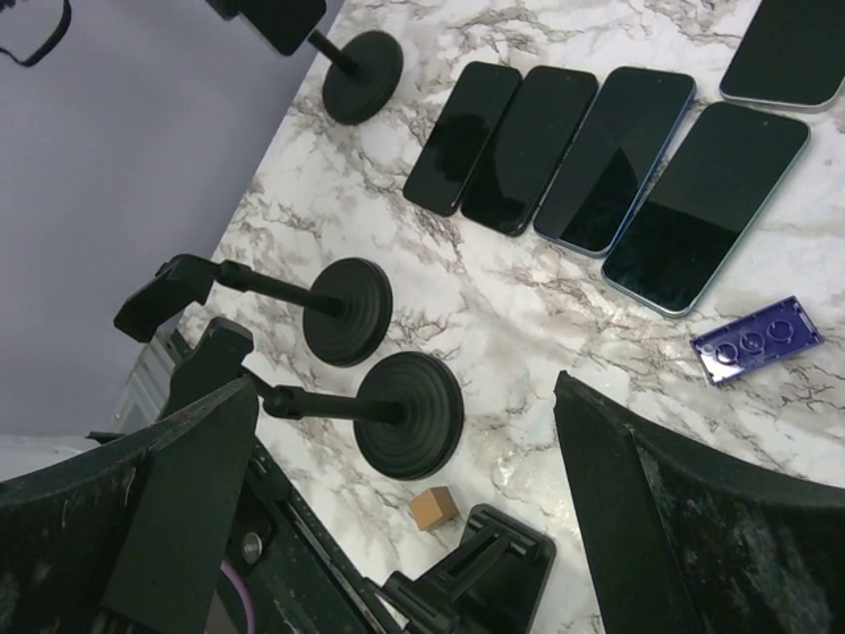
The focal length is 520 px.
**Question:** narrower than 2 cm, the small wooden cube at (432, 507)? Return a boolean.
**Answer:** false

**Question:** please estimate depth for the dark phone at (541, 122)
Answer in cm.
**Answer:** 43.8 cm

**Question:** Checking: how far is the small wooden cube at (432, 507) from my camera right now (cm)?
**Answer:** 40.2 cm

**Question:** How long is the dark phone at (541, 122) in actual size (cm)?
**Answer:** 14.6 cm

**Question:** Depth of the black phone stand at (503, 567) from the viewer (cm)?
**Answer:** 37.3 cm

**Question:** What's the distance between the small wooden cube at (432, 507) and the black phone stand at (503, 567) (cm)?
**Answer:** 6.8 cm

